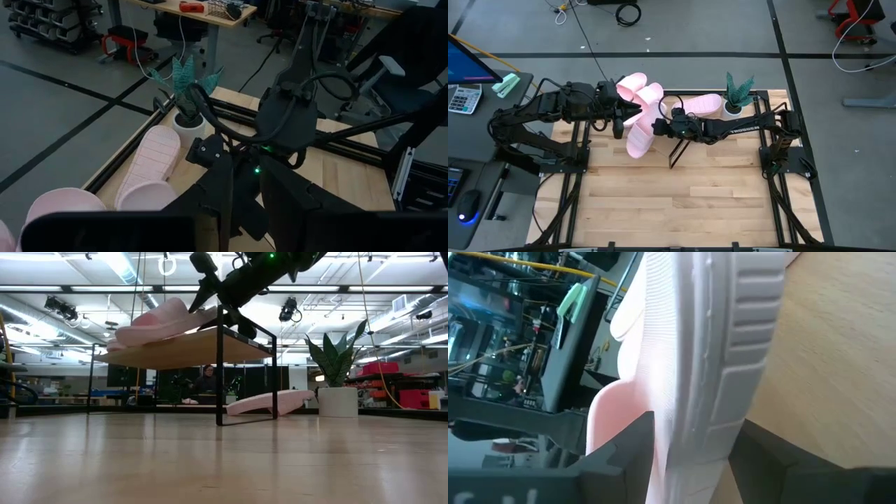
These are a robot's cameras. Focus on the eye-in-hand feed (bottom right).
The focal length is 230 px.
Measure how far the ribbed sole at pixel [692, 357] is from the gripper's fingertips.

I'd put it at 47mm.

